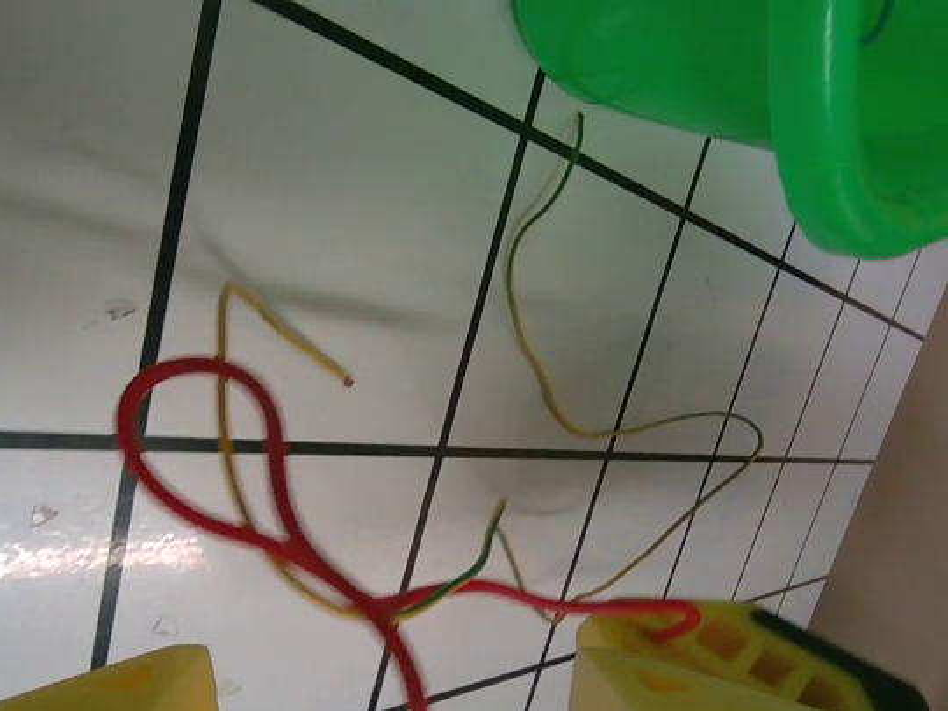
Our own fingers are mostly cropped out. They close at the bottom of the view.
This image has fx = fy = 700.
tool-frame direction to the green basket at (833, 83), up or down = up
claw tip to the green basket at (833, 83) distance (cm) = 11.3
